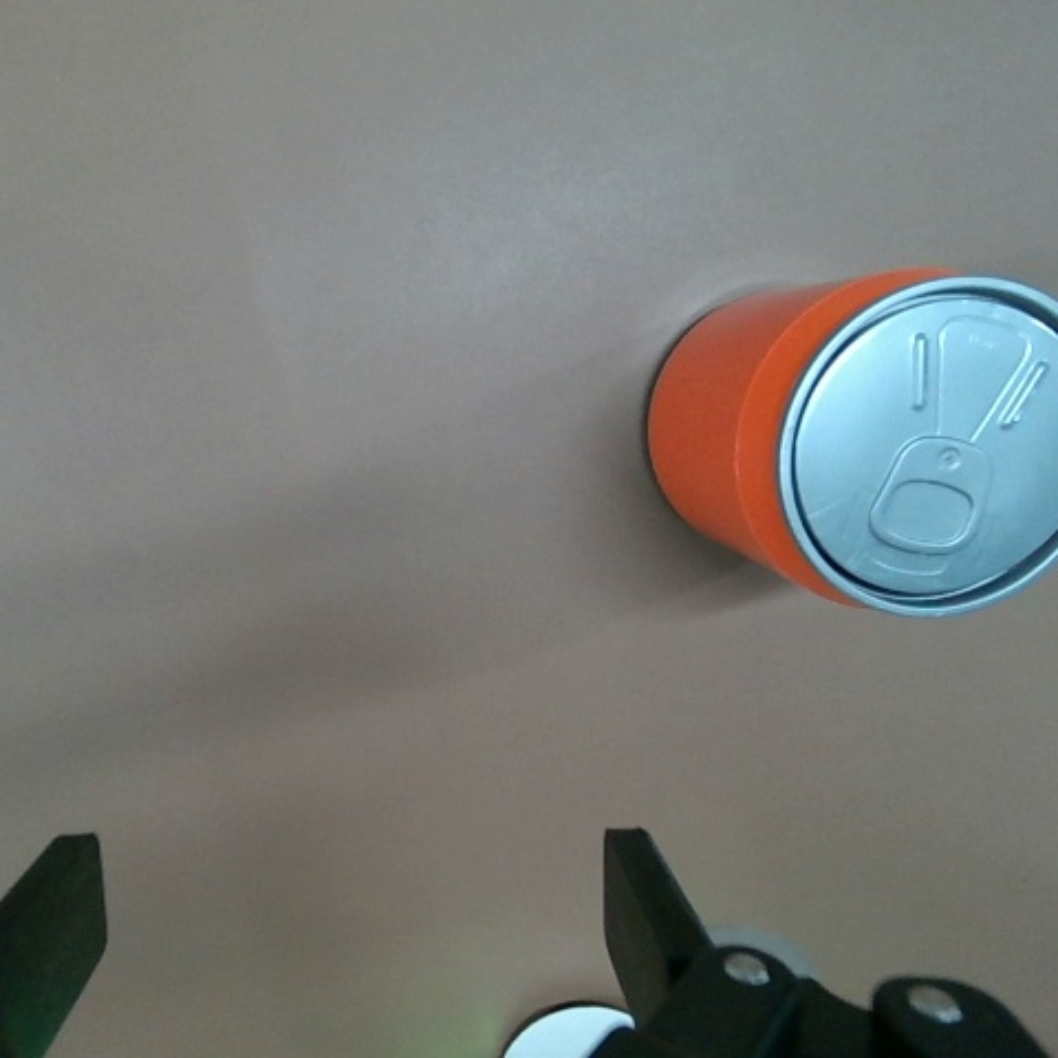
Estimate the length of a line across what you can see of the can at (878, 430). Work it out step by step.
Real size ≈ 16.4 cm
Opposite edges: (878, 276), (878, 609)
Apparent size = 609 − 276 = 333 px
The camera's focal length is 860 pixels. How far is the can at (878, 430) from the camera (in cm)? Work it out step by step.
Distance from the camera = focal length × real size ÷ apparent size = 860 × 16.4 ÷ 333 = 42.4 cm
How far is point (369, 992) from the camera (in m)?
0.70
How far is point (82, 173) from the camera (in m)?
0.57
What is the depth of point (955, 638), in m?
0.64
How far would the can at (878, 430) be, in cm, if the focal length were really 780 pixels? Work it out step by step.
Distance from the camera = focal length × real size ÷ apparent size = 780 × 16.4 ÷ 333 = 38.4 cm
